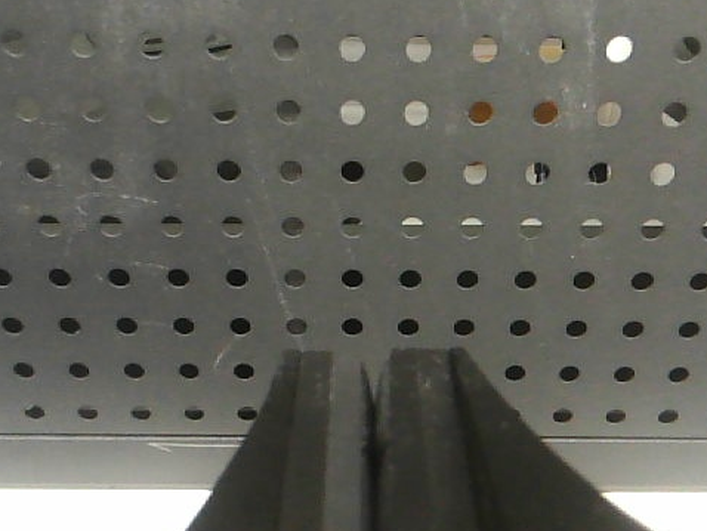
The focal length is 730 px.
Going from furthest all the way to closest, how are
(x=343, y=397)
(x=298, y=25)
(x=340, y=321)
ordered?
(x=340, y=321) > (x=298, y=25) > (x=343, y=397)

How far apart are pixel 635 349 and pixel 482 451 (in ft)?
0.461

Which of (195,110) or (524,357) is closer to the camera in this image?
(195,110)

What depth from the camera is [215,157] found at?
185 millimetres

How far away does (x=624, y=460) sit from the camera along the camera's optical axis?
9.08 inches

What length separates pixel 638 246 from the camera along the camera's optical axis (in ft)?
0.627

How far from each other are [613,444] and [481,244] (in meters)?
0.082

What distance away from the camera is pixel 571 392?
0.218m

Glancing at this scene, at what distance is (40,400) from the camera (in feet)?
0.739

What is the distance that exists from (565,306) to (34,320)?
14.8 cm

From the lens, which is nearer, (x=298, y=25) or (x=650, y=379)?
(x=298, y=25)

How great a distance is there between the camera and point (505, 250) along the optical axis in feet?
0.635

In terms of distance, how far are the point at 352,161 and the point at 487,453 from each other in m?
0.113

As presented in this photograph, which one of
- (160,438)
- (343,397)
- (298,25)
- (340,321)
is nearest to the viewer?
(343,397)

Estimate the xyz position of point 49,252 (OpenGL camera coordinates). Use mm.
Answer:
(-81, 4, -200)

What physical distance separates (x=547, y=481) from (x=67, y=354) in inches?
6.77

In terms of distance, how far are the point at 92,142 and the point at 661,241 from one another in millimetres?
148

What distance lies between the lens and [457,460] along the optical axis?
0.286 feet

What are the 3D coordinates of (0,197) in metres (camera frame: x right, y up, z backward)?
(-0.090, 0.018, -0.191)

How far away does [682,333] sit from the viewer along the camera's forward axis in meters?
0.206

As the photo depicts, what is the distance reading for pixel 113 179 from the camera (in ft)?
0.621

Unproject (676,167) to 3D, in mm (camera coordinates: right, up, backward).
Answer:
(81, 24, -181)

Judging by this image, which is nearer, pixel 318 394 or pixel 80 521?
pixel 318 394
